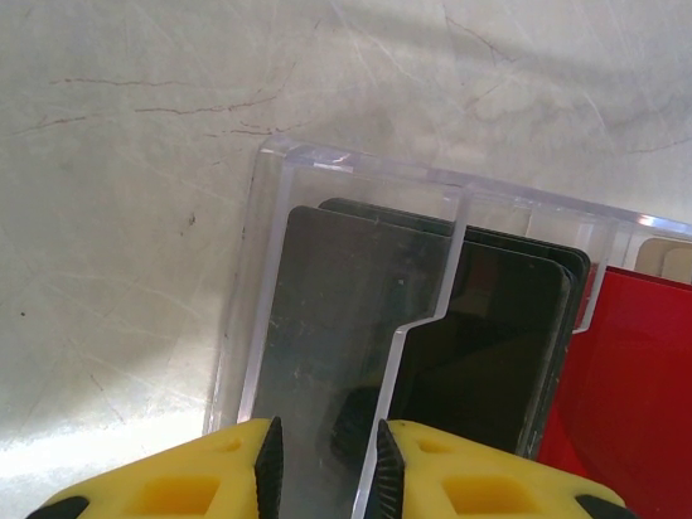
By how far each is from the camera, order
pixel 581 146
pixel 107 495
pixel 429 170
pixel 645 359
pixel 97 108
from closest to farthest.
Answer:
pixel 107 495 → pixel 97 108 → pixel 645 359 → pixel 429 170 → pixel 581 146

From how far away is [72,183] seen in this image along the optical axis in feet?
0.293

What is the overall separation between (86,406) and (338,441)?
54mm

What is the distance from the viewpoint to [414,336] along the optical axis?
0.100 m

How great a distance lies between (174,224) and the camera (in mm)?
101

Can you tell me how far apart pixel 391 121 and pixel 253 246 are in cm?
4.6

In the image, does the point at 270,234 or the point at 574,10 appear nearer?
the point at 270,234

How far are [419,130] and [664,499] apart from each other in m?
0.100

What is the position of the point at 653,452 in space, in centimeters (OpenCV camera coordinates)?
(6.6, 4.1, 10.8)

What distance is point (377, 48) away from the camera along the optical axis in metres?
0.117

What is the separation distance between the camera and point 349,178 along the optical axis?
121 mm

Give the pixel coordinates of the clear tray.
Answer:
(260, 270)

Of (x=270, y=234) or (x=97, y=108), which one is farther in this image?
(x=270, y=234)

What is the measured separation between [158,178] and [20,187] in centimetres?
2.4

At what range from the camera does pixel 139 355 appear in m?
0.103

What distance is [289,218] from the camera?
0.110m

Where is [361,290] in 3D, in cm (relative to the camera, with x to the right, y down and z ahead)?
(0.3, 0.7, 10.6)

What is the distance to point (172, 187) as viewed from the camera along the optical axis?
0.325ft
